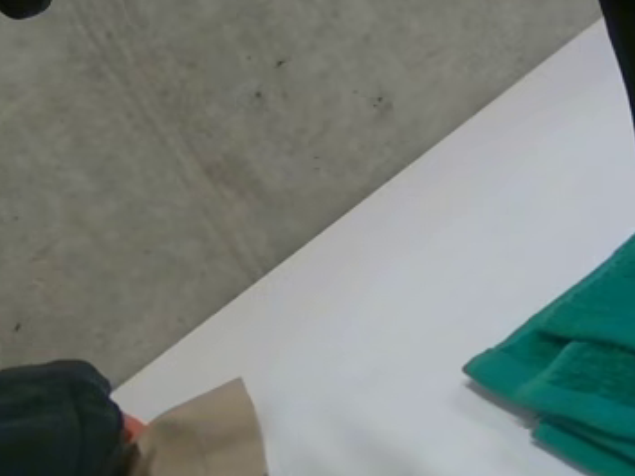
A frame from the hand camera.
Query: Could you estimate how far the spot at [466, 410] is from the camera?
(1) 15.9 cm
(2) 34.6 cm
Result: 2
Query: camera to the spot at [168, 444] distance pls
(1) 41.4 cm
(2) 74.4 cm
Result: 1
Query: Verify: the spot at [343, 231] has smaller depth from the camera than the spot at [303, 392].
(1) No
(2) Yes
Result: 1
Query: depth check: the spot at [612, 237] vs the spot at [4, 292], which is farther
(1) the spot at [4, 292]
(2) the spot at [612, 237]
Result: 1
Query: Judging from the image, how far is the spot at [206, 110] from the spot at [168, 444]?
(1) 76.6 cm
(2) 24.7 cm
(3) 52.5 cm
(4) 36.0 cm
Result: 4
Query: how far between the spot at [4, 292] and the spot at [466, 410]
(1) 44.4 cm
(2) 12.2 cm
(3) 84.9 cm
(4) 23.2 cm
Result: 1
